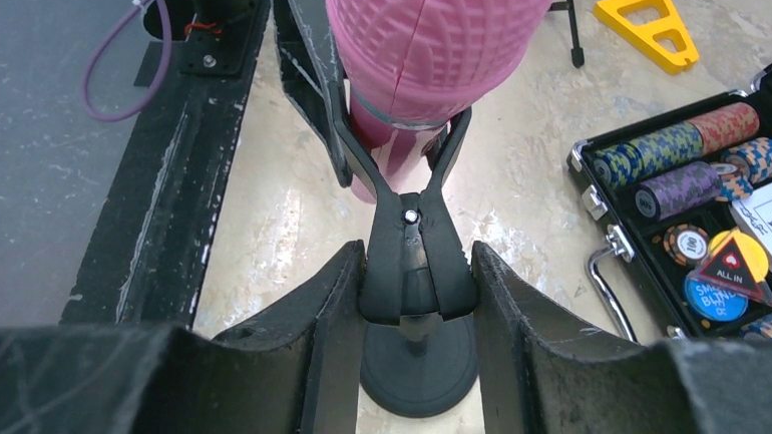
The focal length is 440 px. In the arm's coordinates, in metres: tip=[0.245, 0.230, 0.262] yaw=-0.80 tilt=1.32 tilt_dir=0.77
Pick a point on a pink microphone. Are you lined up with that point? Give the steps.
Pink microphone: pixel (435, 13)
Going straight down, the gripper lands at: (417, 373)
Offset right in the image ≈ 0.003 m
Offset up in the image ≈ 0.028 m
Image right, in the arm's axes = (cos(yaw), sin(yaw)) = (cos(-0.80), sin(-0.80)) = (0.697, -0.717)
Image up, in the arm's axes = (-sin(yaw), cos(yaw)) = (0.717, 0.697)
Move = offset right × image right + offset up × image up = 0.003 × (0.697, -0.717) + 0.028 × (0.717, 0.697) = (0.022, 0.017) m
New position = tip + move = (0.245, 0.230) + (0.022, 0.017) = (0.267, 0.247) m
Distance to move = √(0.022² + 0.017²) = 0.028 m
Lined up (within 0.02 m)? 0.028 ≥ 0.02, so no
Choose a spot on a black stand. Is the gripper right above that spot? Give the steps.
Black stand: pixel (576, 58)
Going straight down, the gripper lands at: (417, 373)
Offset right in the image ≈ 0.183 m
Offset up in the image ≈ 0.334 m
Image right, in the arm's axes = (cos(yaw), sin(yaw)) = (cos(-0.80), sin(-0.80)) = (0.697, -0.717)
Image up, in the arm's axes = (-sin(yaw), cos(yaw)) = (0.717, 0.697)
Move = offset right × image right + offset up × image up = 0.183 × (0.697, -0.717) + 0.334 × (0.717, 0.697) = (0.367, 0.102) m
New position = tip + move = (0.245, 0.230) + (0.367, 0.102) = (0.612, 0.332) m
Distance to move = √(0.367² + 0.102²) = 0.381 m
Lined up (within 0.02 m)? 0.381 ≥ 0.02, so no
